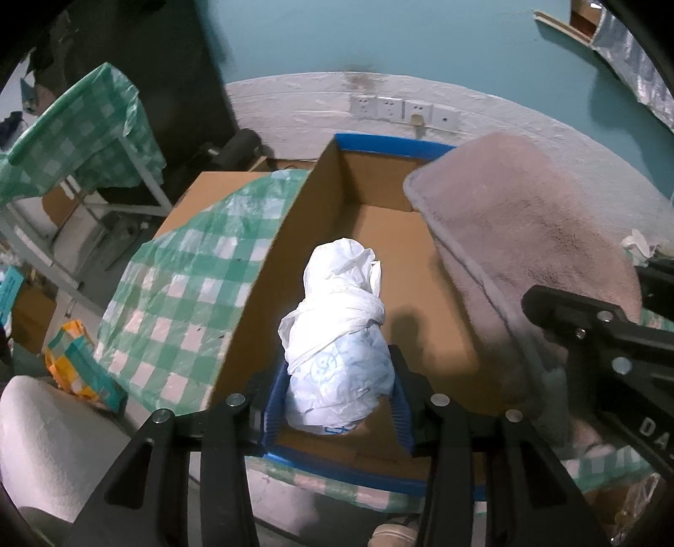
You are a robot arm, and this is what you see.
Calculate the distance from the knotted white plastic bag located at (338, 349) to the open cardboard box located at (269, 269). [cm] approximately 11.5 centimetres
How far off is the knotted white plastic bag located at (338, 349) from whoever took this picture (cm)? approximately 9.2 centimetres
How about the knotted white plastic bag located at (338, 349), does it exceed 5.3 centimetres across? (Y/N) N
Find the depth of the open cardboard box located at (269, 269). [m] approximately 0.189 metres
